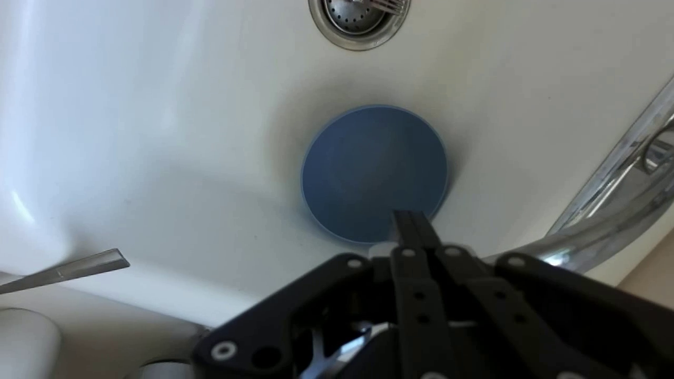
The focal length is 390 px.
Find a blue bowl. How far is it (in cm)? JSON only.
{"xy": [375, 170], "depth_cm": 49.1}
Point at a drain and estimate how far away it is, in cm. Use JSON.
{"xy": [353, 19], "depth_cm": 43.7}
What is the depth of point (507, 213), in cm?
39.2
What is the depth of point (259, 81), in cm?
44.8
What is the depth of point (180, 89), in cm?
43.4
